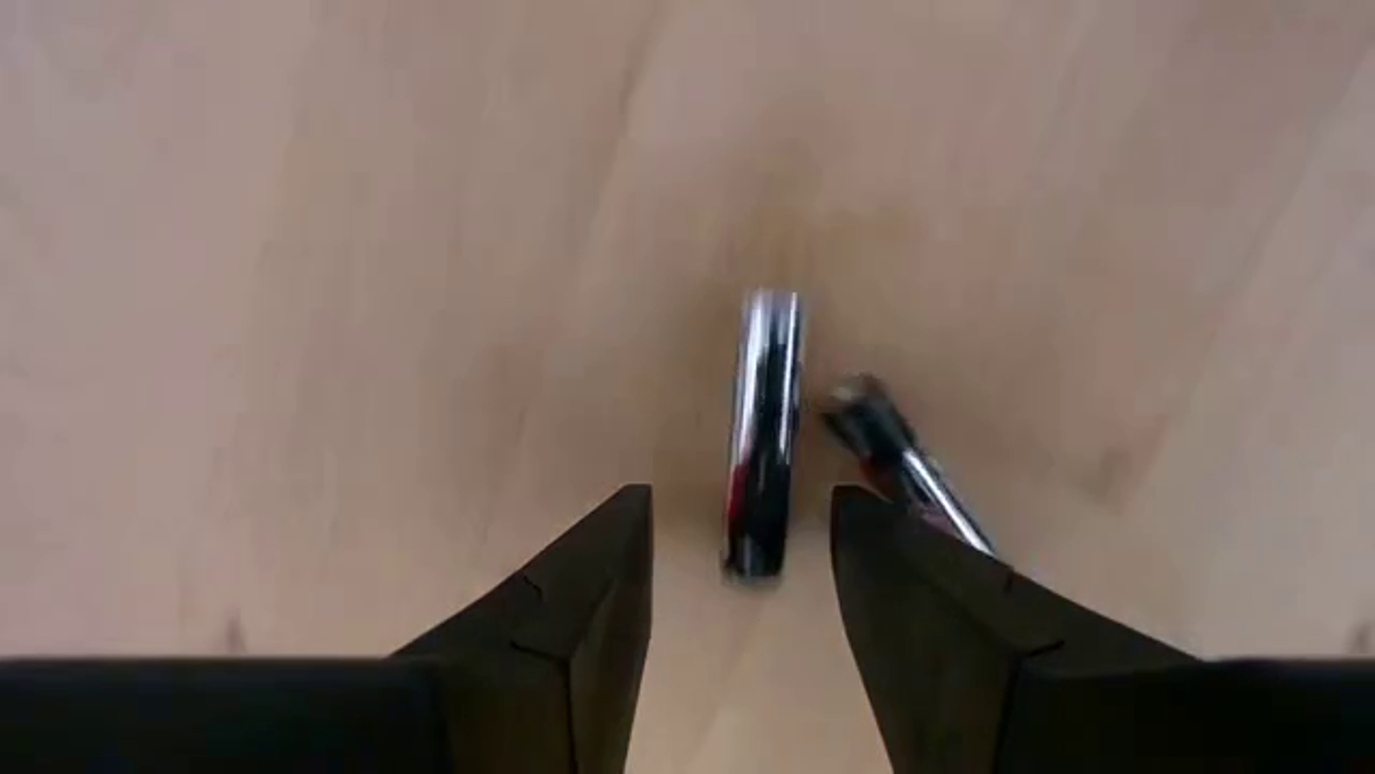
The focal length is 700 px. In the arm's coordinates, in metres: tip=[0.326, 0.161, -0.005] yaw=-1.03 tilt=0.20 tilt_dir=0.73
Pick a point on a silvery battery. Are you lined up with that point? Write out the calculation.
Silvery battery: pixel (761, 437)
Spot straight below the gripper: (757, 515)
Error right in the picture ≈ 0.000 m
Error up in the picture ≈ 0.014 m
Picture right, in the arm's axes = (cos(yaw), sin(yaw)) = (cos(-1.03), sin(-1.03)) = (0.515, -0.857)
Picture up, in the arm's axes = (-sin(yaw), cos(yaw)) = (0.857, 0.515)
Move = error right * picture right + error up * picture up = 0.000 * (0.515, -0.857) + 0.014 * (0.857, 0.515) = (0.012, 0.007) m
New position = tip + move = (0.326, 0.161) + (0.012, 0.007) = (0.338, 0.168) m
Length of the move = sqrt(0.012^2 + 0.007^2) = 0.014 m
Lined up (within 0.02 m)? 0.014 < 0.02, so yes
